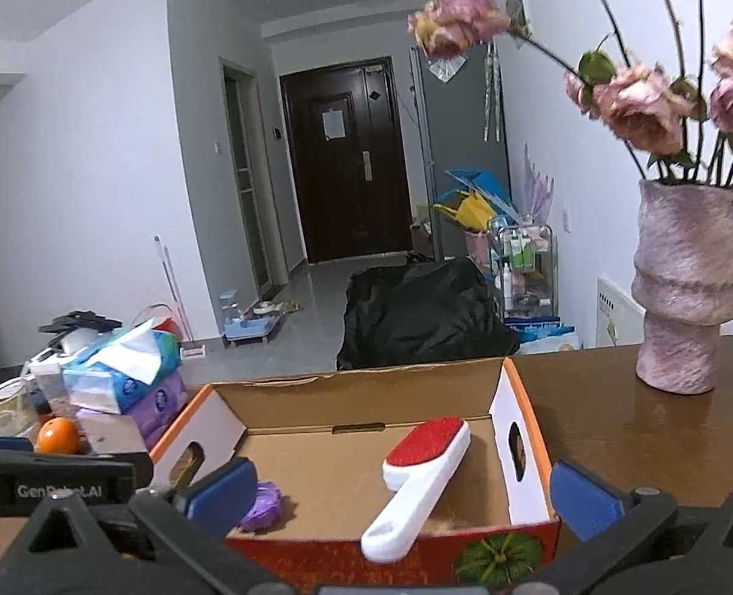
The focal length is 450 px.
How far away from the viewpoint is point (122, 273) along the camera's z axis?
2778 mm

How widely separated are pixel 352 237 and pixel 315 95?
1.600 m

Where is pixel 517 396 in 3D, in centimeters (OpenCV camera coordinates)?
(13.0, 8.4, 36.8)

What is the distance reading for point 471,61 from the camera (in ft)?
8.582

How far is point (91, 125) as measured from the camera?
2495 millimetres

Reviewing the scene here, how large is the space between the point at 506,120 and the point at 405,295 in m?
1.760

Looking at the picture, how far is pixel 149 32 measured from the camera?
2300 millimetres

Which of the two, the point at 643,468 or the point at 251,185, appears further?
the point at 251,185

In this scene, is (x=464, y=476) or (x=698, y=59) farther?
(x=698, y=59)

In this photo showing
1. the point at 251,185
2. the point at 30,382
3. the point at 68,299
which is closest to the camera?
the point at 30,382

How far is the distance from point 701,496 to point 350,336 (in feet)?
4.021

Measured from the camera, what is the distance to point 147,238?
2.702m

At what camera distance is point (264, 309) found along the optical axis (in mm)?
3236

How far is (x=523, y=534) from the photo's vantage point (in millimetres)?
227

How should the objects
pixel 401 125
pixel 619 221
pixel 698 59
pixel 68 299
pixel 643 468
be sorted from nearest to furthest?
pixel 643 468
pixel 698 59
pixel 619 221
pixel 68 299
pixel 401 125

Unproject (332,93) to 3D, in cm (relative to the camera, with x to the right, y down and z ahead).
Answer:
(-38.4, -213.4, 438.2)

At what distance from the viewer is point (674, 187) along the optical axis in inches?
14.41

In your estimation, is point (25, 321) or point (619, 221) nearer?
point (619, 221)

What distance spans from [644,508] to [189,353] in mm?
3086

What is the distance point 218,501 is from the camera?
0.338ft

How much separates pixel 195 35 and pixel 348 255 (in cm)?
285.4

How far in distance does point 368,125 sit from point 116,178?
8.753 ft

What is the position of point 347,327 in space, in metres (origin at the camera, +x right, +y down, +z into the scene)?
(-0.064, 0.098, 1.485)
